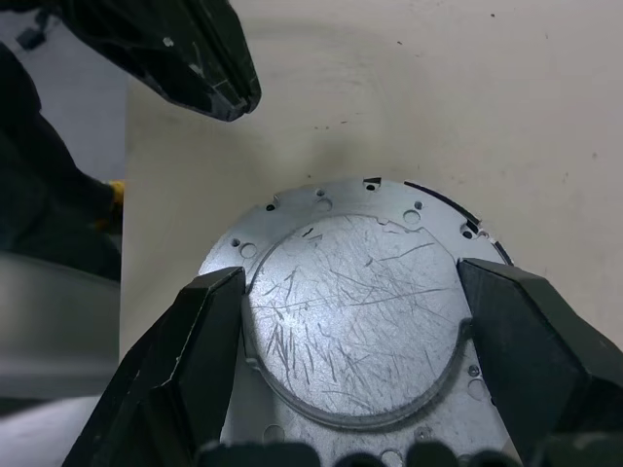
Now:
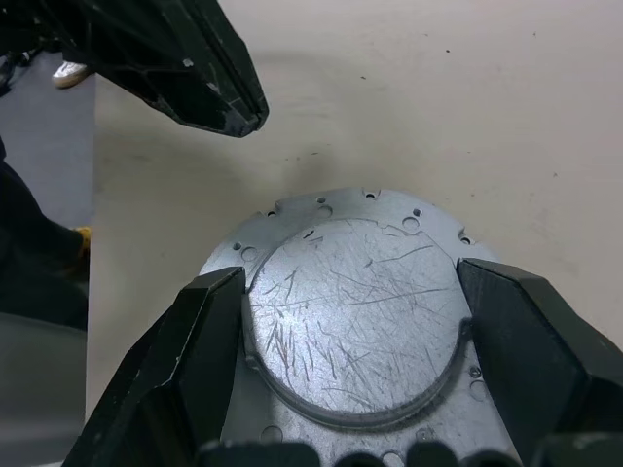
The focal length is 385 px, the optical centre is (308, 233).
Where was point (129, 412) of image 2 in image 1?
on the gripper
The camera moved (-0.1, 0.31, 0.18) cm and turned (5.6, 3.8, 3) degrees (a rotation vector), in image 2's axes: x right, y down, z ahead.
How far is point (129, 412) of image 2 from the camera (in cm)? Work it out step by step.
Match in image 1: it moves with the camera, so can't triangulate
Estimated depth ~ 5.6 cm
